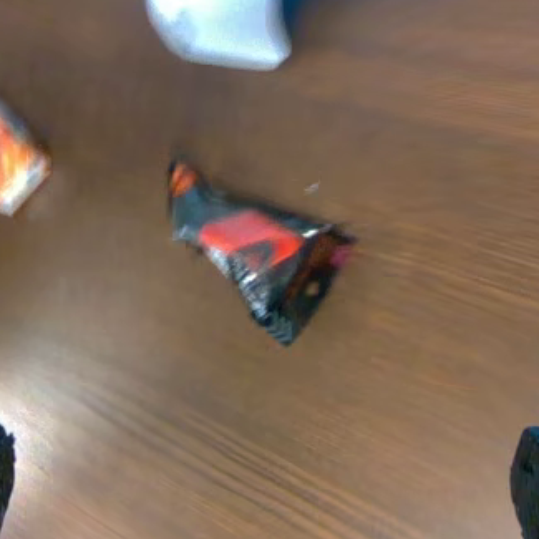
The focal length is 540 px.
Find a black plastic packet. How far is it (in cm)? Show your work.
Pixel: (277, 251)
Edges: (170, 192), (324, 295)
Size in the image = √((324 − 170)² + (295 − 192)²) = 185 px
Physical size ≈ 12.7 cm
Distance from the camera = focal length × physical size ÷ size in the image = 540 × 12.7 ÷ 185 = 37.1 cm
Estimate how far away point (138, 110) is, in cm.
41.7
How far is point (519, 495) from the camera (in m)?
0.09
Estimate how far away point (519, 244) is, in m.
0.32
